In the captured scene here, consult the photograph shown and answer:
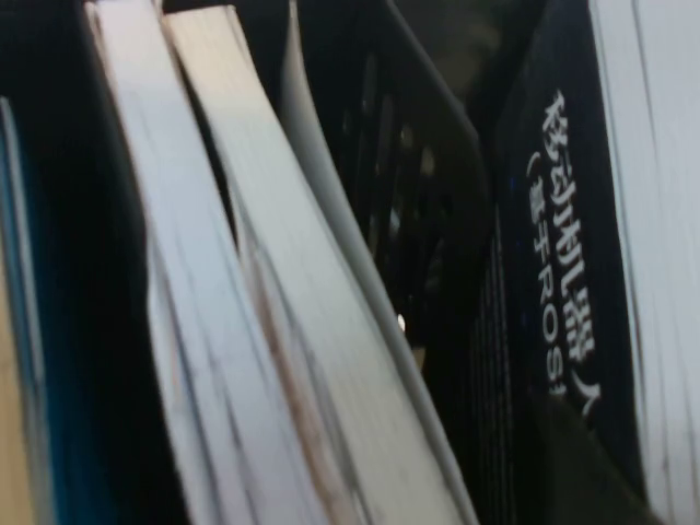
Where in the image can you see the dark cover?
(558,252)

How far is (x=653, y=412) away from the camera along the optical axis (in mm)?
95
